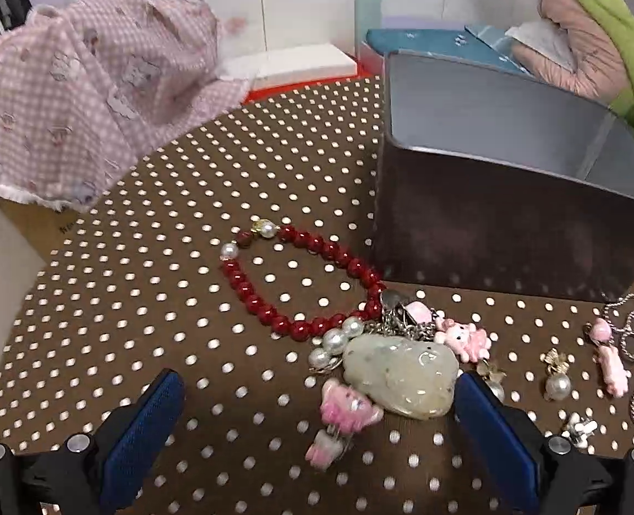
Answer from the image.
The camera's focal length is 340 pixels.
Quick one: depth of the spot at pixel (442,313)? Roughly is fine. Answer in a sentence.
It's roughly 13 cm from the lens.

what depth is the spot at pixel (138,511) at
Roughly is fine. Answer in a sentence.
That's 9 cm.

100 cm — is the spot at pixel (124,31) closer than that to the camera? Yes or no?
Yes

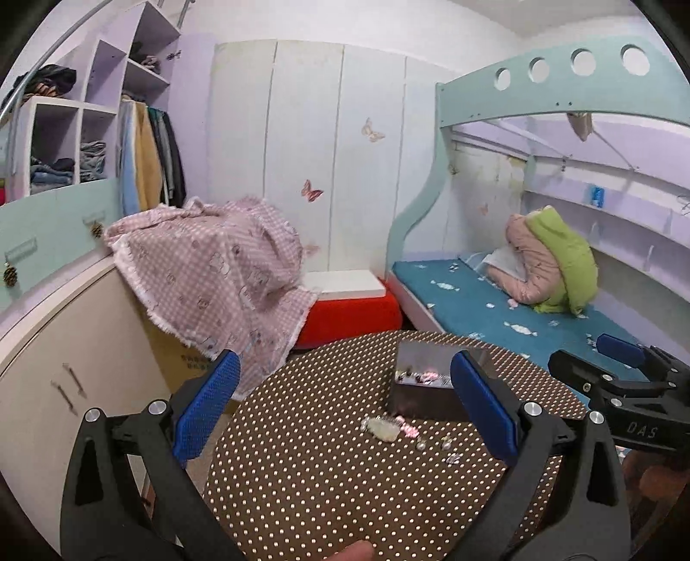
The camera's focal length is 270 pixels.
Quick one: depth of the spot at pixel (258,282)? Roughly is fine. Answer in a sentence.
It's roughly 98 cm from the lens.

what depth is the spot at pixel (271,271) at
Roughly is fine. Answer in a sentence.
That's 105 cm.

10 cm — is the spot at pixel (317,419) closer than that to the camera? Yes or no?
No

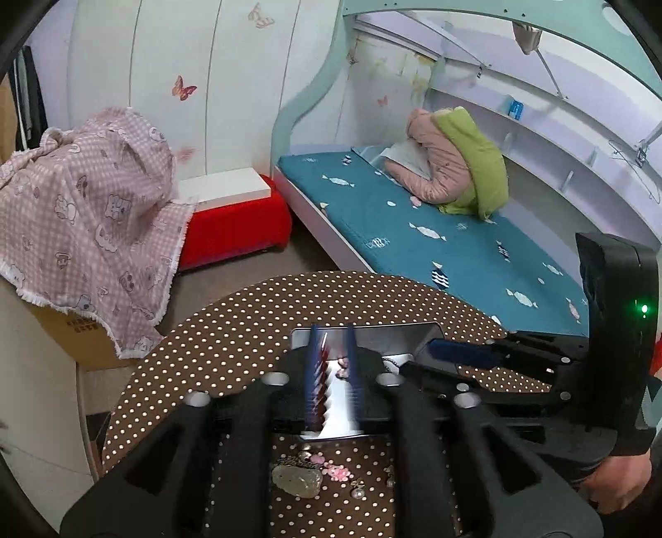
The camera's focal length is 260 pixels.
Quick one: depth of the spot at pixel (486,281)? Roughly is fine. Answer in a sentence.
It's roughly 85 cm from the lens.

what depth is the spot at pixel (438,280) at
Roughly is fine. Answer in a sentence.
That's 81 cm.

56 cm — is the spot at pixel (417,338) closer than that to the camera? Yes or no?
Yes

